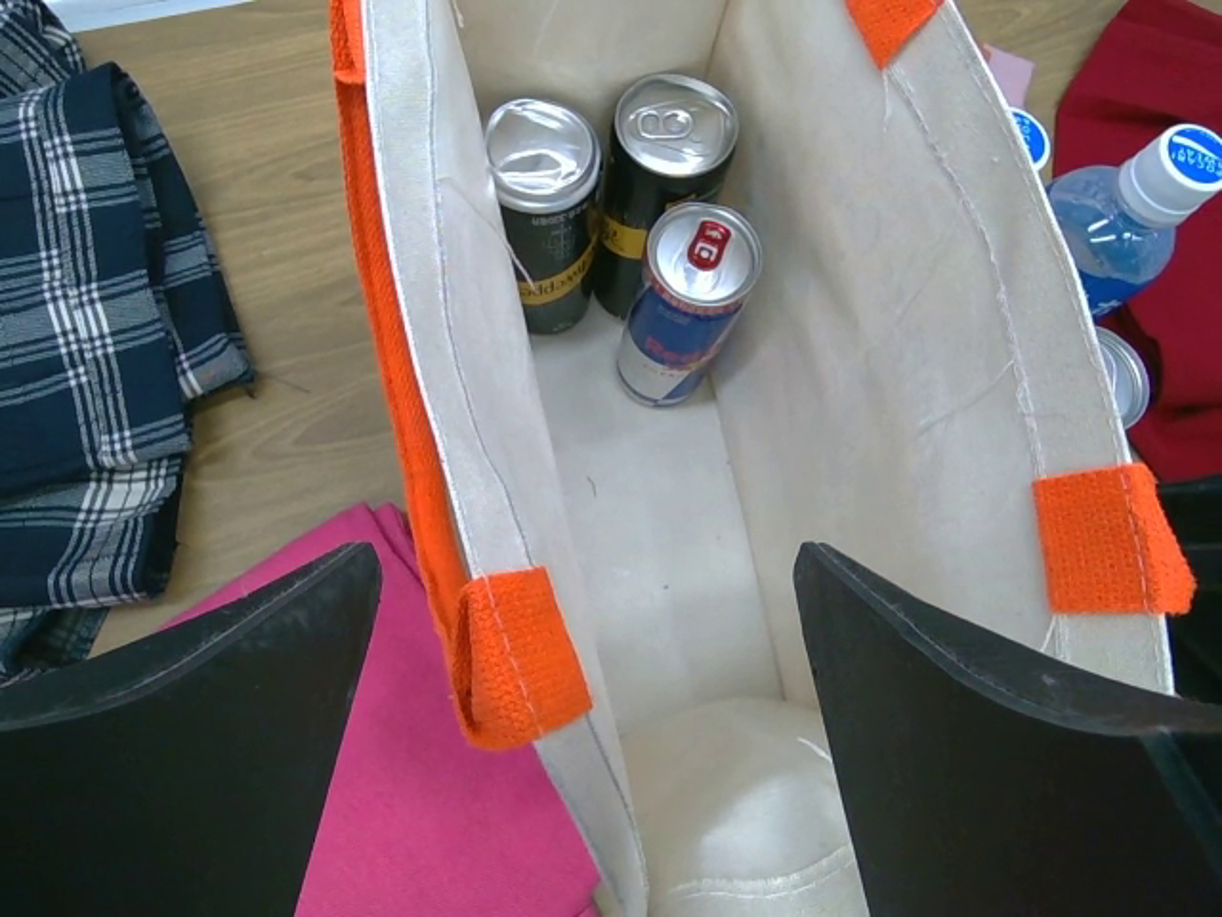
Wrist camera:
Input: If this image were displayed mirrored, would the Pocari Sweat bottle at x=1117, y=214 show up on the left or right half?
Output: Left
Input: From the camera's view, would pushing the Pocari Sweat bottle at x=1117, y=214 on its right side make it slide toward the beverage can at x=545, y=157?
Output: Yes
